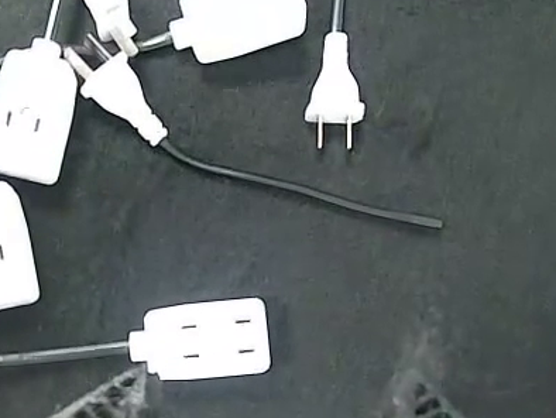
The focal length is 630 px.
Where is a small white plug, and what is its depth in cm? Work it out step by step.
Pixel: (337, 105)
Opposite edges: (315, 86), (358, 98)
Apparent span = √((358 - 315)² + (98 - 86)²) = 45 px
Physical span ≈ 1.9 cm
Depth = focal length × physical span / apparent span = 630 × 1.9 / 45 = 26.6 cm
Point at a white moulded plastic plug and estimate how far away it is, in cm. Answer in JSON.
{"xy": [249, 7], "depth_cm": 26.5}
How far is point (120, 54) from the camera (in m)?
0.274
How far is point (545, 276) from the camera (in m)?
0.282
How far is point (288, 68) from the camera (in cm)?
28.2
